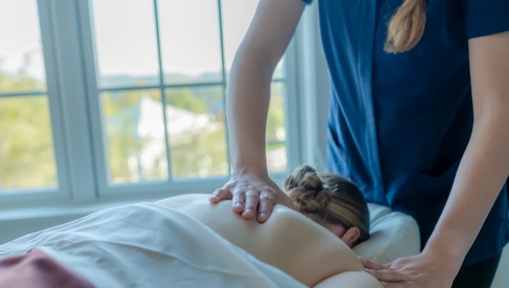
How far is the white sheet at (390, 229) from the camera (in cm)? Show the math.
Endpoints: (368, 203), (418, 252)
Physical size ~ 14.9 cm
Apparent size = sqrt((418 - 368)**2 + (252 - 203)**2) = 70 px
Focal length ~ 500 px
Distance from the camera = focal length * physical size / apparent size = 500 * 14.9 / 70 = 106.4 cm
